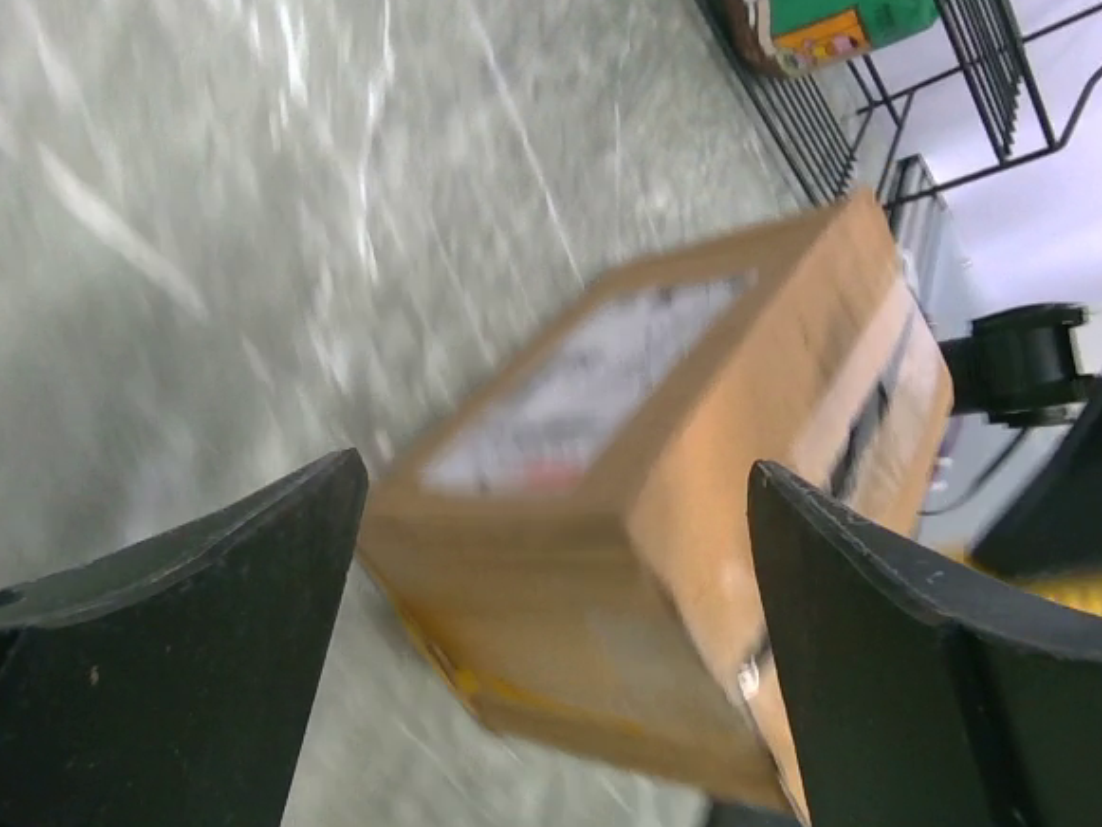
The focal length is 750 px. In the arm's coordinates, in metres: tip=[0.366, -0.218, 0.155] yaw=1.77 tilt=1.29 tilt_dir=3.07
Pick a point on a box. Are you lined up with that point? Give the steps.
Box: pixel (556, 543)
Where the gripper would land if it went straight down: (278, 526)
Error right in the image ~ 0.029 m
Error up in the image ~ -0.010 m
Image right, in the arm's axes = (cos(yaw), sin(yaw)) = (cos(1.77), sin(1.77)) = (-0.198, 0.980)
Image up, in the arm's axes = (-sin(yaw), cos(yaw)) = (-0.980, -0.198)
Move = error right * image right + error up * image up = 0.029 * (-0.198, 0.980) + (-0.010) * (-0.980, -0.198) = (0.004, 0.030) m
Goal = tip + move = (0.366, -0.218) + (0.004, 0.030) = (0.370, -0.188) m
Length of the move = sqrt(0.004**2 + 0.030**2) = 0.030 m
Lined up (within 0.02 m)? 0.030 >= 0.02, so no
